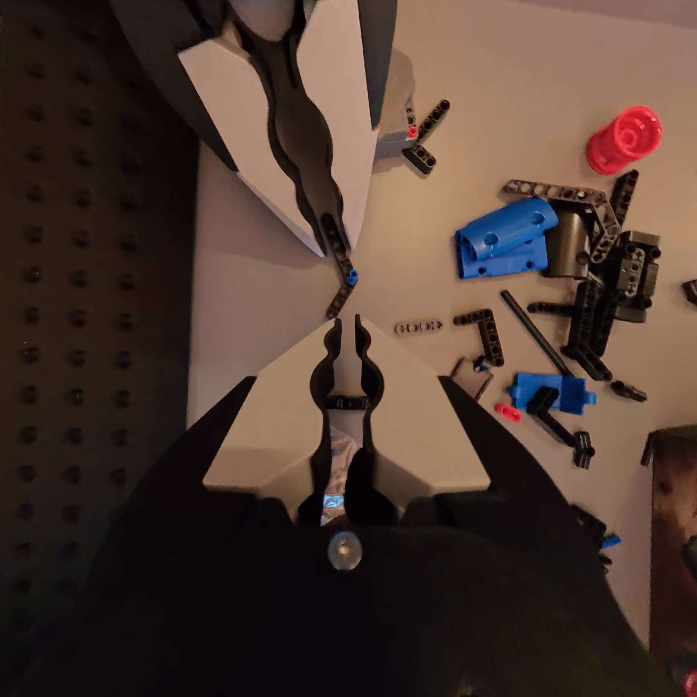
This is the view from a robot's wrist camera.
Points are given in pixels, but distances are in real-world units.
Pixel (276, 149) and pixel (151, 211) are 82 millimeters apart.
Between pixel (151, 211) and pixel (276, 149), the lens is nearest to pixel (276, 149).
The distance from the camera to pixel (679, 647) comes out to 189 millimeters.
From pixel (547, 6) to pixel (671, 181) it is 144 millimeters.
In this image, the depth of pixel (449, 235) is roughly 193 millimeters.
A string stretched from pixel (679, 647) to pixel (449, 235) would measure 306 millimeters.
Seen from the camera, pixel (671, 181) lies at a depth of 202 millimeters.
